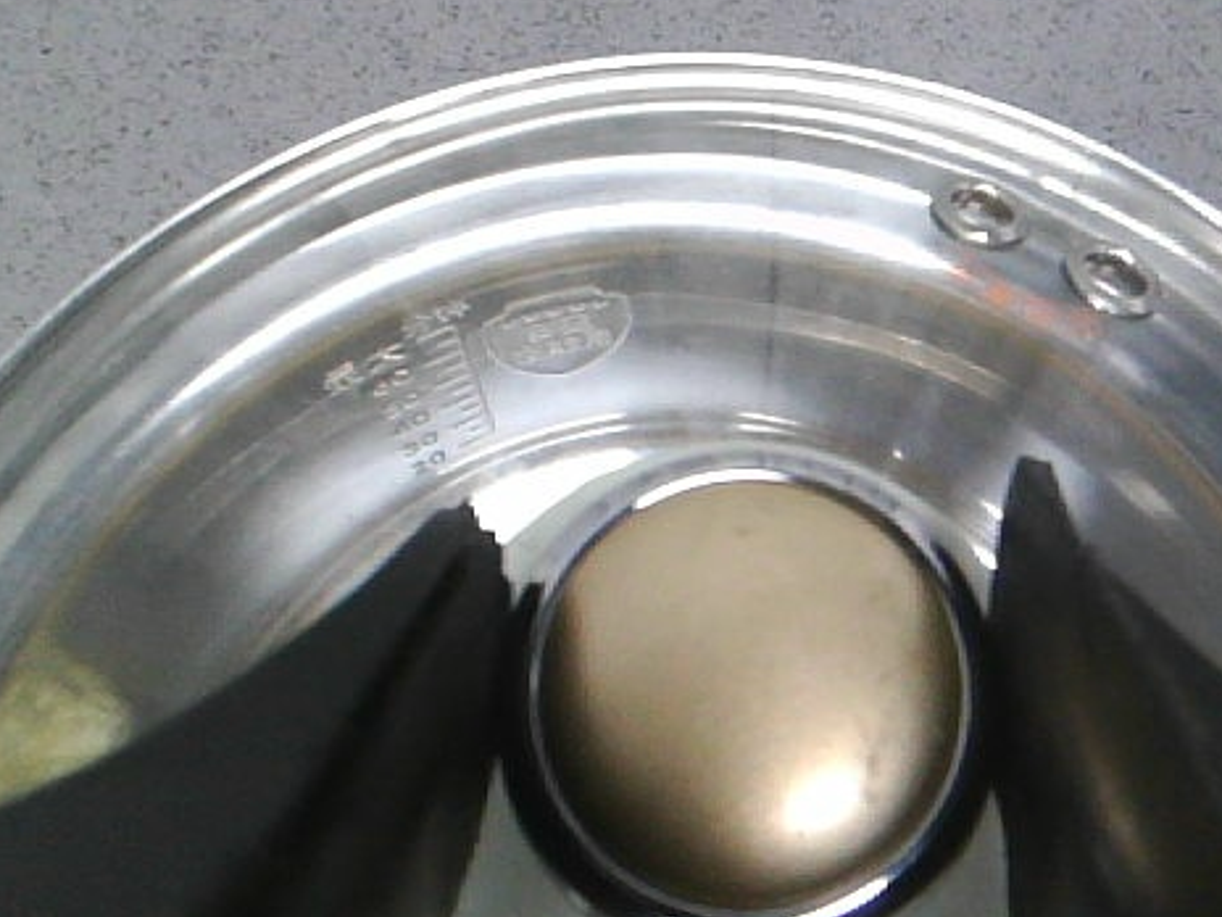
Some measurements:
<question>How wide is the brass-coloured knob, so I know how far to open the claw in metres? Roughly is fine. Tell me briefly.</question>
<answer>The brass-coloured knob is roughly 0.04 meters across.</answer>
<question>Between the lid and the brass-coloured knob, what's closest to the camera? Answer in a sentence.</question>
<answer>Between the lid and the brass-coloured knob, the one more in the foreground is the brass-coloured knob.</answer>
